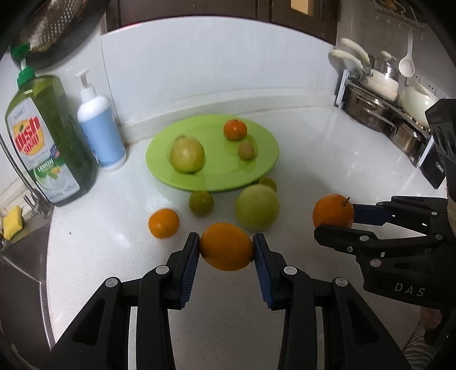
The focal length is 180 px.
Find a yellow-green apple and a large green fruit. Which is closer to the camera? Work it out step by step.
Yellow-green apple: pixel (187, 155), depth ≈ 22.1 cm
Large green fruit: pixel (257, 207), depth ≈ 17.1 cm
Comparison: 17.1 < 22.1
Answer: large green fruit
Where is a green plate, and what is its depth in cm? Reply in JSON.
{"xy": [256, 168], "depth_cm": 24.3}
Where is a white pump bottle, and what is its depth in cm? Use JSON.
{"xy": [99, 128], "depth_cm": 20.2}
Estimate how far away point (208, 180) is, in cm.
22.9
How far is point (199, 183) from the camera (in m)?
0.221
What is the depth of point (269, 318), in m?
0.129
